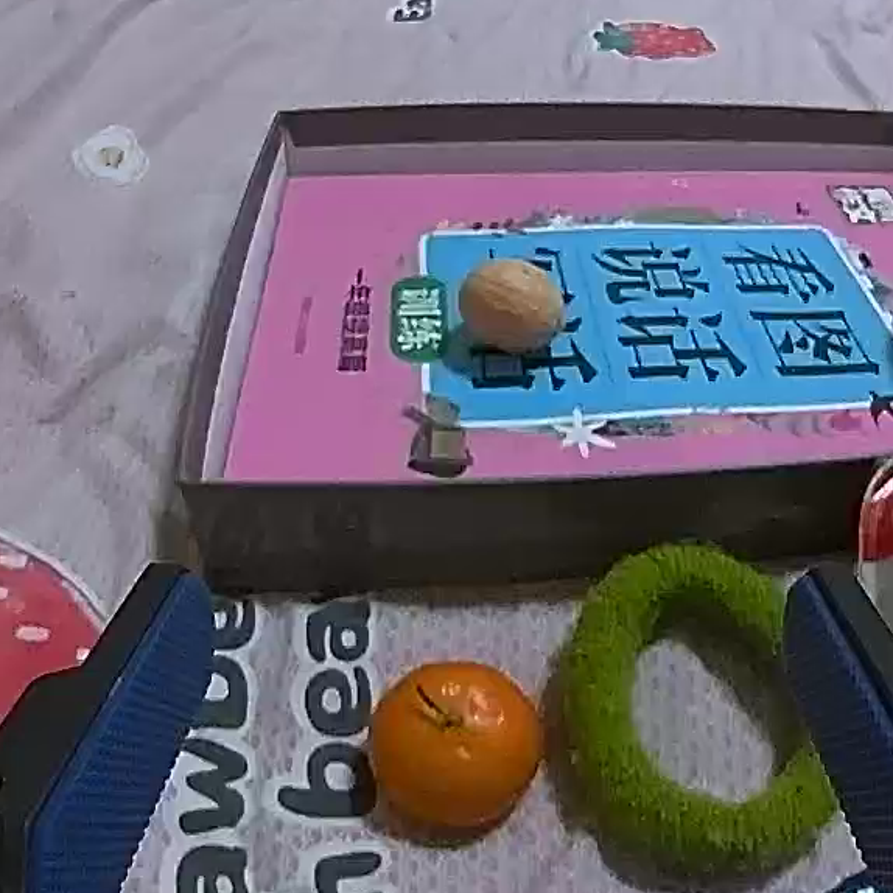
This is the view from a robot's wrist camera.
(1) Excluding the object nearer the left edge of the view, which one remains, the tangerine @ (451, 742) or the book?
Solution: The book
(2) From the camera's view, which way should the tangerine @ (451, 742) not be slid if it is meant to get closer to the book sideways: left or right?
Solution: Left
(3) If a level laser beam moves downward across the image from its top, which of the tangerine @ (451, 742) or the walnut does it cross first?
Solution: The walnut
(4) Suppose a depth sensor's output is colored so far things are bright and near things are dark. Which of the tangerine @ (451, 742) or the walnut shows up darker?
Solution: The tangerine
